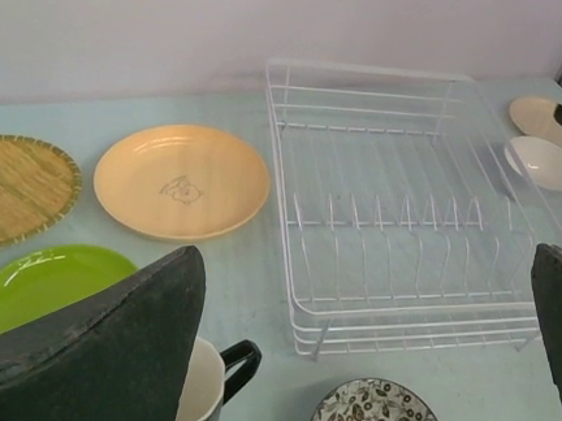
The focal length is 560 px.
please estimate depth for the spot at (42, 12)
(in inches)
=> About 28.3 in.
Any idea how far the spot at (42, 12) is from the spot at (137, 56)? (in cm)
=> About 12.2 cm.
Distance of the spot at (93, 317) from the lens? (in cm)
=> About 10.2 cm.
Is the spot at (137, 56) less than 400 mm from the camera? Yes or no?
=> No.
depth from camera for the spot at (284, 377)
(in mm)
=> About 552 mm.
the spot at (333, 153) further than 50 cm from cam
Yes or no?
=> Yes.
